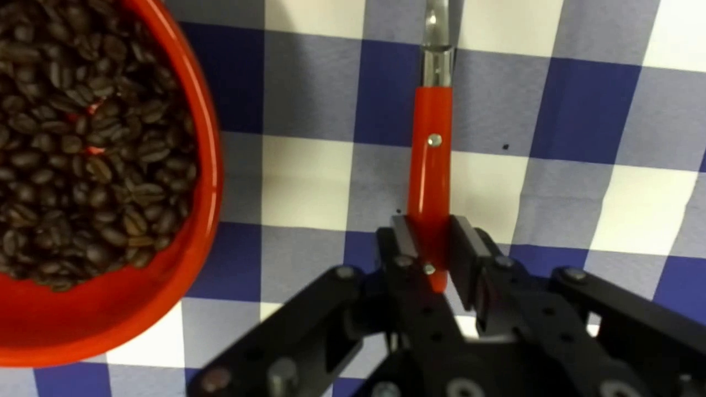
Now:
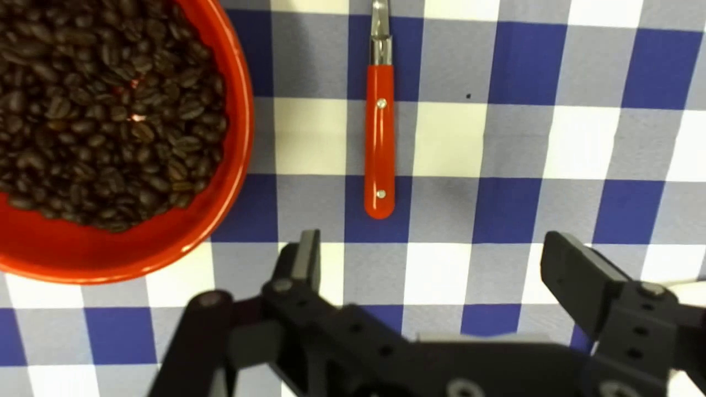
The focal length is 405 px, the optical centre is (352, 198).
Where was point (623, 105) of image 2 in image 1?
[701, 168]
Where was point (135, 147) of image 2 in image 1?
[89, 187]
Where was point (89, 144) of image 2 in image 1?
[33, 181]
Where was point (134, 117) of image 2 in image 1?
[91, 148]
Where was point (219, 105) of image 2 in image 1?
[189, 147]
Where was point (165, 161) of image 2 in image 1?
[123, 208]
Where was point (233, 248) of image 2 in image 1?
[206, 305]
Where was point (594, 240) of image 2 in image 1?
hidden
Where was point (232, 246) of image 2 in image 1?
[205, 303]
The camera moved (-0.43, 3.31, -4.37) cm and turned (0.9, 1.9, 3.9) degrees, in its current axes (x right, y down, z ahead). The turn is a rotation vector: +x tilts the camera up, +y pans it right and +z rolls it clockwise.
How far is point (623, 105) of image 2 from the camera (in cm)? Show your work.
In image 1: (701, 168)
Lens distortion: small
Corrected for the turn = (701, 168) rotated by (-0.9, -1.9, -3.9) degrees = (675, 153)
Disparity in x = 675 - 623 = 52 px
Pixels from centre = 675 - 352 = 323 px
Depth = (focal length * move right - pixels from centre * move ahead) / disparity = (405 * (-0.43) - 323 * (-4.37)) / 52 = (-174.15 - (-1411.51)) / 52 = 1237.36 / 52 = 23.8 cm
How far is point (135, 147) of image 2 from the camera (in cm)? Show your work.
In image 1: (89, 187)
Lens distortion: small
Corrected for the turn = (89, 187) rotated by (-0.9, -1.9, -3.9) degrees = (70, 212)
Disparity in x = 70 - 135 = -65 px
Pixels from centre = 70 - 352 = -282 px
Depth = (focal length * move right - pixels from centre * move ahead) / disparity = (405 * (-0.43) - (-282) * (-4.37)) / (-65) = (-174.15 - 1232.34) / (-65) = -1406.49 / (-65) = 21.6 cm
